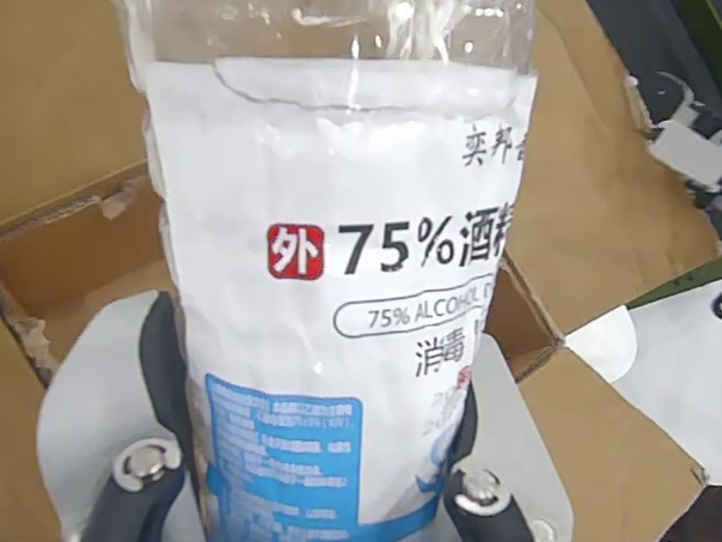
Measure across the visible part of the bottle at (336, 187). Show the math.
Physical size ≈ 5.3 cm
Edge pixels: (155, 187), (516, 187)
Size in the image = 516 - 155 = 361 px
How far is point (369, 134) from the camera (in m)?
0.070
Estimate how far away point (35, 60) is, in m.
0.270
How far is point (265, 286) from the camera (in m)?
0.081
